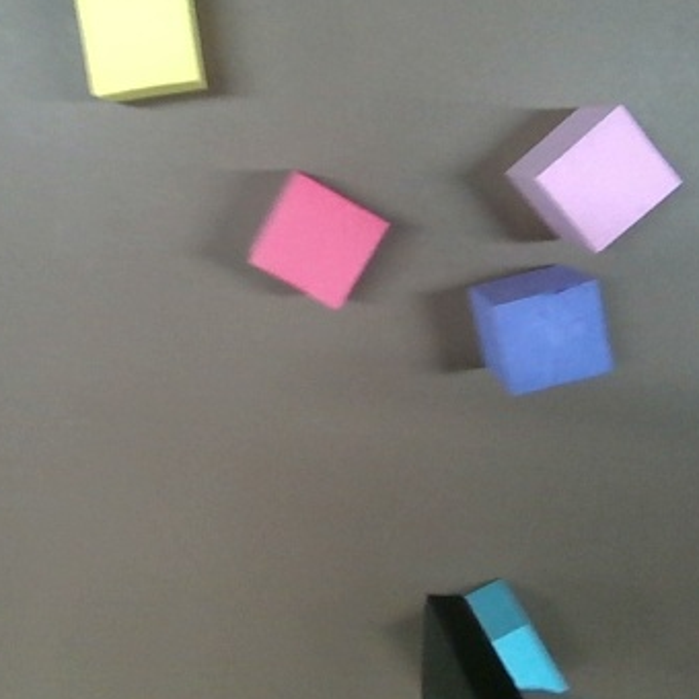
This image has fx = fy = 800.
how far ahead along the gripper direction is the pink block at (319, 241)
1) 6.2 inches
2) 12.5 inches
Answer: 2
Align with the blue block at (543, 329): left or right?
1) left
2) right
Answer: 2
